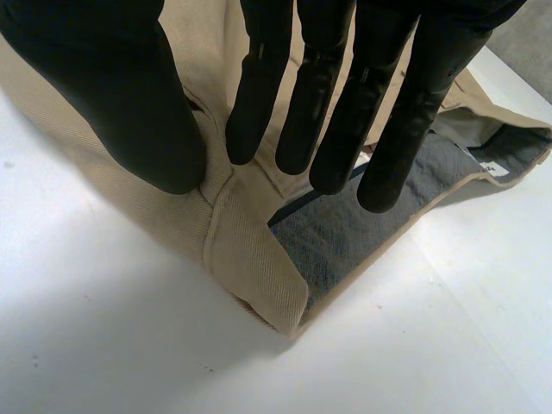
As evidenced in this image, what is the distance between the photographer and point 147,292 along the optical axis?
12.8 cm

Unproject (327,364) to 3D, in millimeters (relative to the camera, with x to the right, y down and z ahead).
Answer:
(22, 65, 138)

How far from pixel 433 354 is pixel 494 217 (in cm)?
13.9

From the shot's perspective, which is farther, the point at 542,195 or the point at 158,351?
the point at 542,195

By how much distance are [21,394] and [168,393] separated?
0.042 m

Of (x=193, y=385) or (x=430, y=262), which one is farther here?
(x=430, y=262)

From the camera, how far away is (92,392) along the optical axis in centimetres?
10.5

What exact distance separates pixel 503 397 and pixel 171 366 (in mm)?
155

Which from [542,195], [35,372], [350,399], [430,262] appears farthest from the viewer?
[542,195]

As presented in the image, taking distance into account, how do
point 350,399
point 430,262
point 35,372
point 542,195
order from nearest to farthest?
point 35,372 → point 350,399 → point 430,262 → point 542,195

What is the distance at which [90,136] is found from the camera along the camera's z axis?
0.146 metres

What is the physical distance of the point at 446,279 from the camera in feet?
0.629

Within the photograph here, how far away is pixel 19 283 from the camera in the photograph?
0.378 feet

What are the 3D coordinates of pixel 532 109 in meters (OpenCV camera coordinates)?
(0.410, -0.149, 0.531)

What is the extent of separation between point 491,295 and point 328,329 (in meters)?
0.116

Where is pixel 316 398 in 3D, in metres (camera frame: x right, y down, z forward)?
(0.017, 0.074, 0.128)

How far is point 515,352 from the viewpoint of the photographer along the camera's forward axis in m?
0.179

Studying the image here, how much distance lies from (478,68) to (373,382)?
596 mm

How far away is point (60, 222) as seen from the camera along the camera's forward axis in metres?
0.131

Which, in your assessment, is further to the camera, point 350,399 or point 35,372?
point 350,399

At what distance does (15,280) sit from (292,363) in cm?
10.4

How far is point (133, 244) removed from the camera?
5.32 inches

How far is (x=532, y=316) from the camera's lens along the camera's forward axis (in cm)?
20.0
